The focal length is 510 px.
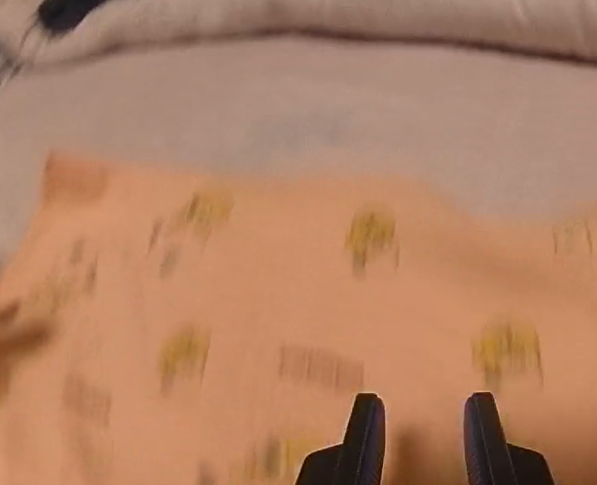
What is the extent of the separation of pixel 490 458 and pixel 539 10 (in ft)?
0.696

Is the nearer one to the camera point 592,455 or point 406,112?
point 592,455

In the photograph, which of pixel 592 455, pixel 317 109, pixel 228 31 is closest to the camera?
pixel 592 455

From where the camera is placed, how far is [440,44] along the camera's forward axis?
9.95 inches

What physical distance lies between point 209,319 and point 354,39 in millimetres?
194

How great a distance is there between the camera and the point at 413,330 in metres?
0.143

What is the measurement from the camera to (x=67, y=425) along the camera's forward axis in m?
0.153

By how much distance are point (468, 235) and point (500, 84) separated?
0.328ft

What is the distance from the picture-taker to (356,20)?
0.263m

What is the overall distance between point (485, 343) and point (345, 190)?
0.085m

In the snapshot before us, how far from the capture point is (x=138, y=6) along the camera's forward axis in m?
0.347

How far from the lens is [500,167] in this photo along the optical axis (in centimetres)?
17.9

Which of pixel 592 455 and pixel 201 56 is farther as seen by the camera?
pixel 201 56

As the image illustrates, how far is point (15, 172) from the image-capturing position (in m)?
0.317

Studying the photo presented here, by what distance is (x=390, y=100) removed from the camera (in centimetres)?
23.0

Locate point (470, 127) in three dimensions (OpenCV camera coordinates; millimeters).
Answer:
(70, -49, 201)

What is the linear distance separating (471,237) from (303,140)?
98 mm

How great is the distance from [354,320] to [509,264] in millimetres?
51

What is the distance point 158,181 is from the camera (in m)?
0.230

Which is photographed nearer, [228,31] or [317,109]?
[317,109]

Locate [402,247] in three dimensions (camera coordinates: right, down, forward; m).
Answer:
(0.034, 0.002, 0.165)

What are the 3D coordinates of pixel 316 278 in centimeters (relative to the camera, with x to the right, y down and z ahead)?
(0.6, 1.2, 16.7)

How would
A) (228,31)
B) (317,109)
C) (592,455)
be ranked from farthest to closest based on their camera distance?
(228,31)
(317,109)
(592,455)
